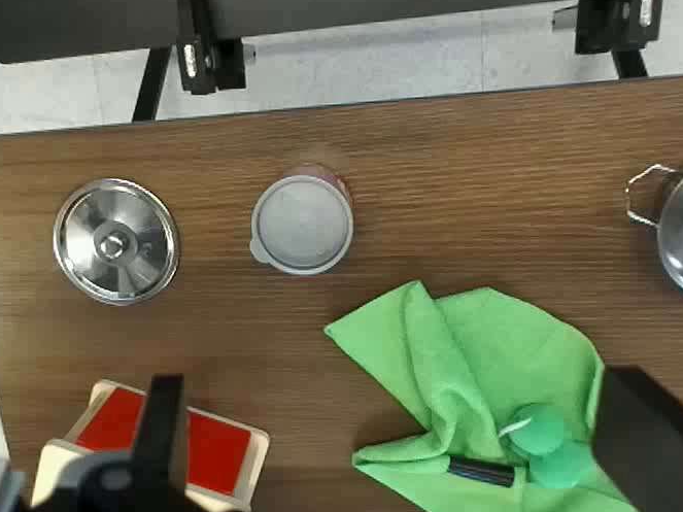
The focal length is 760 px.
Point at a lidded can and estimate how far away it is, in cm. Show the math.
Position in the image: (302, 223)
Edge pixels: (300, 275), (305, 167)
Apparent size = sqrt((305 - 300)^2 + (275 - 167)^2) = 108 px
Actual size ≈ 7.3 cm
Distance from the camera = focal length * actual size / apparent size = 760 * 7.3 / 108 = 51.4 cm
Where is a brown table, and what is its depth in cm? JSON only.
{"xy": [484, 170], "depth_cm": 52.5}
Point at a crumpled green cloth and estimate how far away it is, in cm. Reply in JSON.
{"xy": [504, 346], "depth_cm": 56.5}
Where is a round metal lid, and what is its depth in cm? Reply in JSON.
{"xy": [114, 242], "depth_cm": 58.7}
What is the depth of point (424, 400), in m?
0.57
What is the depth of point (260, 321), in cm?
59.3
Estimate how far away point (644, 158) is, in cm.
50.6
